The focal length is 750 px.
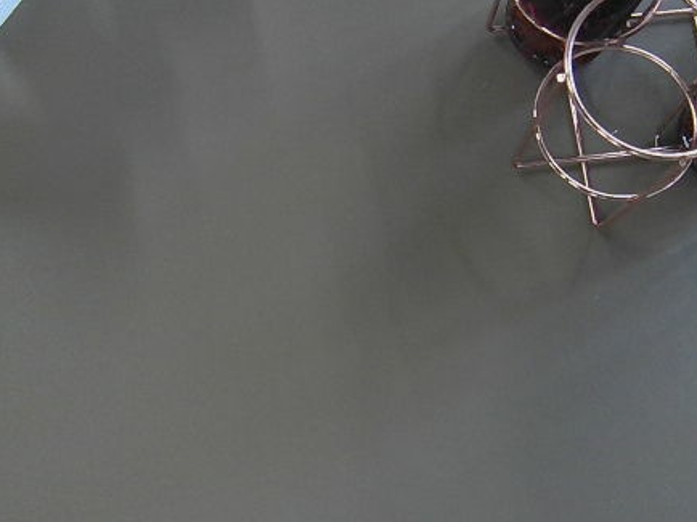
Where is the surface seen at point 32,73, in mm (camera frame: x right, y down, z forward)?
(-189, -113, 455)

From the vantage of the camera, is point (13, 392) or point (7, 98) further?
point (7, 98)

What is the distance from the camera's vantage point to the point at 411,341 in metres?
0.417

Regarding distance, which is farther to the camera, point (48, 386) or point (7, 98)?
point (7, 98)

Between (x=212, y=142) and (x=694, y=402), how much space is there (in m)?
0.312

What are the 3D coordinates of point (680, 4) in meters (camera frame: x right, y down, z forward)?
(0.207, -0.161, 0.469)

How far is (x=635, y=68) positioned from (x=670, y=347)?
171 millimetres

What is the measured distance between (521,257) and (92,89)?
0.895 ft

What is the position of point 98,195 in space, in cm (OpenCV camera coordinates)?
(-14.5, -3.8, 43.7)

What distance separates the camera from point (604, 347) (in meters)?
0.417

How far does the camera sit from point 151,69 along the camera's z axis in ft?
1.495

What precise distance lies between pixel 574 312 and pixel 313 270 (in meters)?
0.150

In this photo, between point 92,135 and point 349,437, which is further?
point 92,135

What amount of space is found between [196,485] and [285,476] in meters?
0.048

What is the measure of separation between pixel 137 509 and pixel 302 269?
0.158 meters

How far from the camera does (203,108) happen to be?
0.450m

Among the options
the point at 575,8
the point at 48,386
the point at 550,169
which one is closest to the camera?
the point at 575,8

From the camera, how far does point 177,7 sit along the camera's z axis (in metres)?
0.465

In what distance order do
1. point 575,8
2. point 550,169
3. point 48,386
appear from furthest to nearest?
point 550,169
point 48,386
point 575,8

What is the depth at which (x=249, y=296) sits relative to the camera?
0.423 m

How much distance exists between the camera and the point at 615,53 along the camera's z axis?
460 mm

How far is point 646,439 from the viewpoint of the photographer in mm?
405

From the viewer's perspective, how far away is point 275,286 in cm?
42.5
